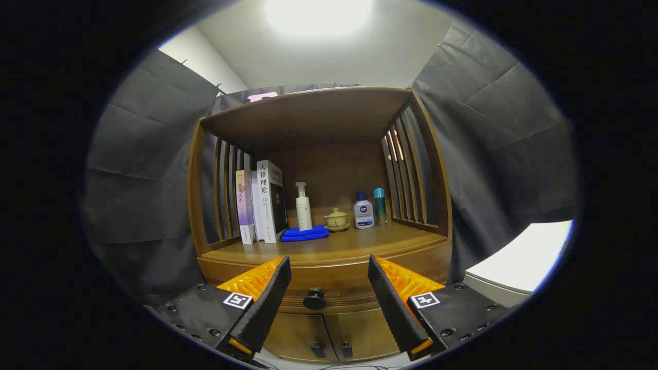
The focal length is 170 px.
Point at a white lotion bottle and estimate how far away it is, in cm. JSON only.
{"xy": [302, 203], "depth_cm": 51.7}
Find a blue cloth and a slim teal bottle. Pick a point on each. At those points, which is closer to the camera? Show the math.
Blue cloth: pixel (293, 235), depth ~ 43.9 cm
Slim teal bottle: pixel (380, 204), depth ~ 53.3 cm
Depths: 43.9 < 53.3
Answer: blue cloth
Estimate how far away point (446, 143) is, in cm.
94.4
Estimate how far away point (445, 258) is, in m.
0.25
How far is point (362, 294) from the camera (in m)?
0.25
